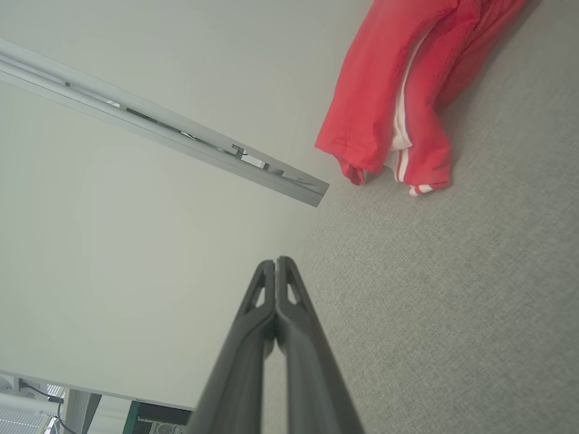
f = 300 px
- Find the distance between the spot at pixel (500, 244) and the camera. Give it in millimeters.
- 169 mm.
- Looking at this photo, what's the depth of the spot at pixel (546, 219)? Give it in millimeters.
- 152 mm.
- Order the spot at pixel (2, 359) and the spot at pixel (2, 153) by distance to the camera: which is closest?
- The spot at pixel (2, 153).
- For this image, determine the depth of the spot at pixel (483, 202). Give it in millimeters.
- 188 mm.
- Please report the distance between the lens and the spot at pixel (426, 111). Give it in millimeters.
- 209 mm.
- What's the z-distance of the spot at pixel (155, 411) from the camera? Give it in millimeters.
- 1254 mm.
